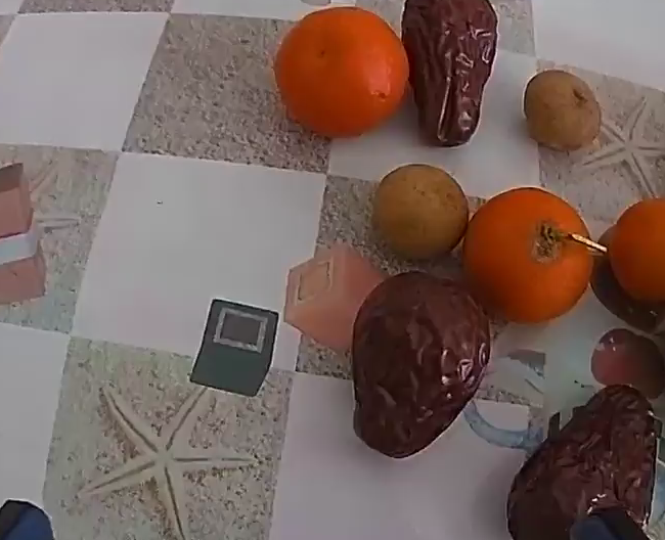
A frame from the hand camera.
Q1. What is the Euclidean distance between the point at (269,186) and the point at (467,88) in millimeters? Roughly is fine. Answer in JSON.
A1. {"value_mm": 67}

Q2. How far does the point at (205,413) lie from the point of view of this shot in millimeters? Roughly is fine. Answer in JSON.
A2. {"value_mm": 167}

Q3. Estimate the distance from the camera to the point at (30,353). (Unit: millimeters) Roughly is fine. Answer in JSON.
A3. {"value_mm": 171}

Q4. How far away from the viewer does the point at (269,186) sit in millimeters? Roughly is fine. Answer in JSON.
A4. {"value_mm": 191}

